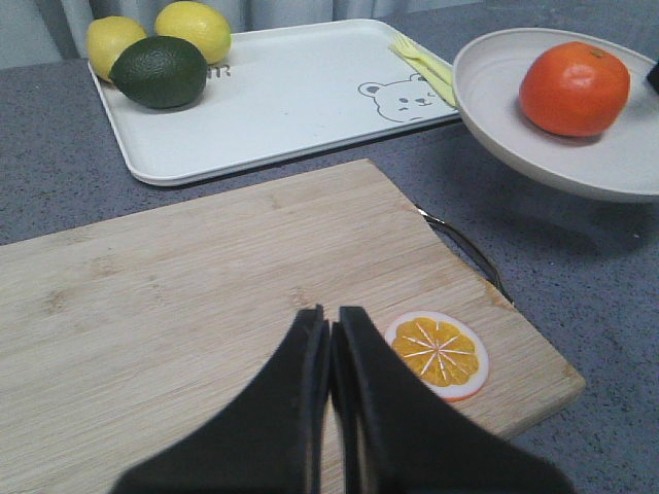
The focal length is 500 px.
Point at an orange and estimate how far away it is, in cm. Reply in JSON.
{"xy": [575, 86], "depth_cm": 35.4}
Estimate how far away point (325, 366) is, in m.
0.110
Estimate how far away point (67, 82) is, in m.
0.533
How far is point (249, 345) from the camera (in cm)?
28.5
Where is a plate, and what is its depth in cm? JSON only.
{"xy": [612, 165], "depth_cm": 36.5}
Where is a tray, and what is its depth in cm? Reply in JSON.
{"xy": [303, 90], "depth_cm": 54.7}
